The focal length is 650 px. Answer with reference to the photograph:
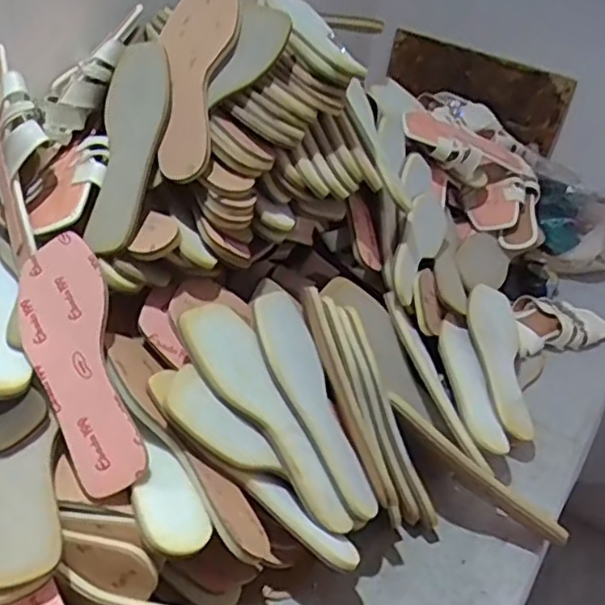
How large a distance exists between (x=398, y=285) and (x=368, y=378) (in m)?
0.148

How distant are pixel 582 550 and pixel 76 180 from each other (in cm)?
141.3

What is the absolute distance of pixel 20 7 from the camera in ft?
2.143

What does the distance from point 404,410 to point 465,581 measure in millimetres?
177

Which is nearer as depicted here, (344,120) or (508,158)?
(344,120)

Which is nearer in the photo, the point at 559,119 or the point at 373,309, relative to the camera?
the point at 373,309

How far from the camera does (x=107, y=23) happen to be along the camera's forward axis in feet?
2.400

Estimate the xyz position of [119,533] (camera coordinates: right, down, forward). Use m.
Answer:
(-0.141, 0.177, 0.497)

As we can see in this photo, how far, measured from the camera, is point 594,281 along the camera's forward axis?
1041 millimetres

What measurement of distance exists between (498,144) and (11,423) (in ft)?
2.634

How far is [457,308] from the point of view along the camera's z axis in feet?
2.766

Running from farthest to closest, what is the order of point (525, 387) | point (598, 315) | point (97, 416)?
point (598, 315) → point (525, 387) → point (97, 416)

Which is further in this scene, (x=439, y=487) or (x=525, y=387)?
(x=525, y=387)

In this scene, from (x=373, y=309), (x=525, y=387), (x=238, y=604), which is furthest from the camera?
(x=525, y=387)

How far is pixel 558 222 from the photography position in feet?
3.222

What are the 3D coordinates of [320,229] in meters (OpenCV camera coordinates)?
(0.022, -0.090, 0.796)

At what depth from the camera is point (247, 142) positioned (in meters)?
0.634

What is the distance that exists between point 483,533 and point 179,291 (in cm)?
40.4

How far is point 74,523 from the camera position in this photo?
1.670 feet

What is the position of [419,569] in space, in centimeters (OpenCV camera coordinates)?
(11.7, 26.9, 65.0)

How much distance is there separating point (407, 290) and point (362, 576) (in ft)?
1.034

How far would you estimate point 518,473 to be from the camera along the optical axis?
74.8 centimetres

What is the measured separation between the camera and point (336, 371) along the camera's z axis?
63.2cm
